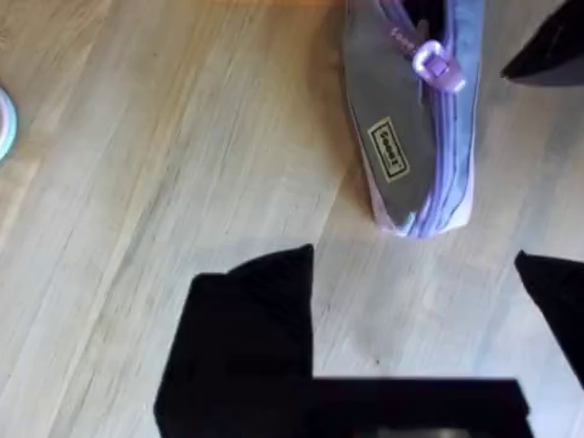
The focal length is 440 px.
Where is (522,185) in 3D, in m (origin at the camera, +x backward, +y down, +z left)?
(-0.336, -0.026, -0.179)

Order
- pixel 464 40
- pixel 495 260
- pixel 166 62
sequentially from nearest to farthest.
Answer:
pixel 464 40
pixel 495 260
pixel 166 62

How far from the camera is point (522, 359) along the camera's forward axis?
32.7cm

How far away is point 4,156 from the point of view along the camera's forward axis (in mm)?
366

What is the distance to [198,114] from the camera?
0.358 meters

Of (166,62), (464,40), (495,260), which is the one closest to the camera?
(464,40)

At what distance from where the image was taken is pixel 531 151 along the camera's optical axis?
337 mm

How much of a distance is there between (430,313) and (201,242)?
0.185m

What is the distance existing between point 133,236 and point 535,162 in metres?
0.320

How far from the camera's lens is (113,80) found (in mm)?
365

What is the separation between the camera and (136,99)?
0.363m

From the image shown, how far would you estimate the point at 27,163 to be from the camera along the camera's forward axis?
14.37 inches

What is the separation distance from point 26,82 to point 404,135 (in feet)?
1.001

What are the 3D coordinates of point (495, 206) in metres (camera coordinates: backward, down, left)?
(-0.336, -0.010, -0.158)

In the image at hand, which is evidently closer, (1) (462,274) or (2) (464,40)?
(2) (464,40)

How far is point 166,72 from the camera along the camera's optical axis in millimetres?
363

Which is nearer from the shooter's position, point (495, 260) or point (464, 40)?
point (464, 40)

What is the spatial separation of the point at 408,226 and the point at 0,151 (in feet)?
1.030

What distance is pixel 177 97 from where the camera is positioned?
36.1 cm

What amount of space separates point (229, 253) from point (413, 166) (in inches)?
6.15

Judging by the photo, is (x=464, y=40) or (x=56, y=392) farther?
(x=56, y=392)

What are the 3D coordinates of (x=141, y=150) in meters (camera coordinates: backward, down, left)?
(-0.360, -0.055, 0.119)

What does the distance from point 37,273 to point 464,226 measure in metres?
0.335
